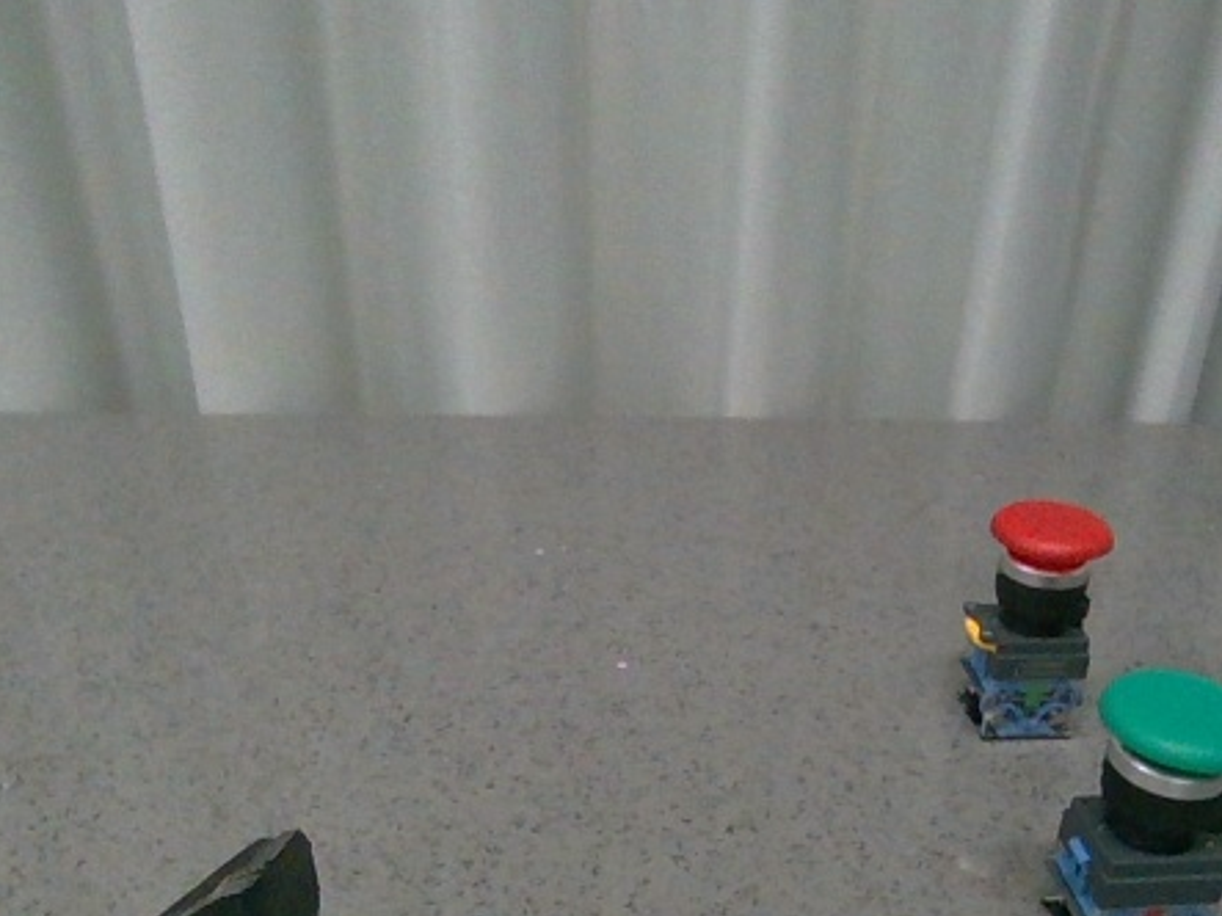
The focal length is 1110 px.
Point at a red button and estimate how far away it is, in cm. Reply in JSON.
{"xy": [1046, 533], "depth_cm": 34.8}
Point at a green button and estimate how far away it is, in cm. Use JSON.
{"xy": [1187, 721], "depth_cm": 25.9}
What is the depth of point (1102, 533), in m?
0.348
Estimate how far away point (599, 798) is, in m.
0.350
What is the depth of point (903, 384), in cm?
67.1
